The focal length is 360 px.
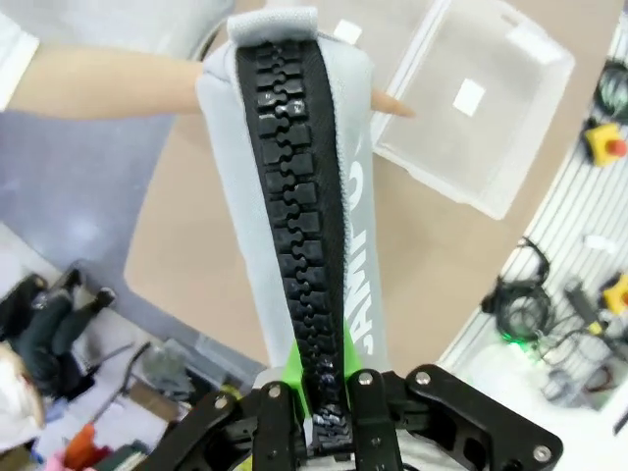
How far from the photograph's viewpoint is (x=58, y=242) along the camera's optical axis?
1.649 m

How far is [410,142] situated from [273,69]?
17.94 inches

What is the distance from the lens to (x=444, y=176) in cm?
51.5

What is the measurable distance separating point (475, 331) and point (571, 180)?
396 mm

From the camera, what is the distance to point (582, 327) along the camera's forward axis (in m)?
0.664

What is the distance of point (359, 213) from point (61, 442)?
3.616 meters

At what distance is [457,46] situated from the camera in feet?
1.503

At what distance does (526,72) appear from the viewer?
0.454m

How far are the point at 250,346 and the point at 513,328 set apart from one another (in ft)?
1.818

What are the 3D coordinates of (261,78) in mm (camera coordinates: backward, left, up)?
(-90, 15, 45)

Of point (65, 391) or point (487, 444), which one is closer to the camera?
point (487, 444)

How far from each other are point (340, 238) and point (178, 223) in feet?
1.771

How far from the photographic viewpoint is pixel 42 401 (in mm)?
1254

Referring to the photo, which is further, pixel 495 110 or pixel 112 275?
pixel 112 275

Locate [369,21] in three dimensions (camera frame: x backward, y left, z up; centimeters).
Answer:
(-46.2, -8.2, 33.0)

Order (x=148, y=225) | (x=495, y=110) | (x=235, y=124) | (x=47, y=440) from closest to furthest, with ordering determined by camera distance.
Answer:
(x=235, y=124) < (x=495, y=110) < (x=148, y=225) < (x=47, y=440)

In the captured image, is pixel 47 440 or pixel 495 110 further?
pixel 47 440

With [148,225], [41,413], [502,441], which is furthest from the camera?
[41,413]

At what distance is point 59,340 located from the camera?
4.273 feet

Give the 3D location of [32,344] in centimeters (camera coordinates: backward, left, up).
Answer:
(-120.3, 128.0, -47.3)

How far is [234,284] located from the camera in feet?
1.973

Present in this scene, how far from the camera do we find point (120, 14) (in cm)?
36.6

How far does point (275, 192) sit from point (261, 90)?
29mm
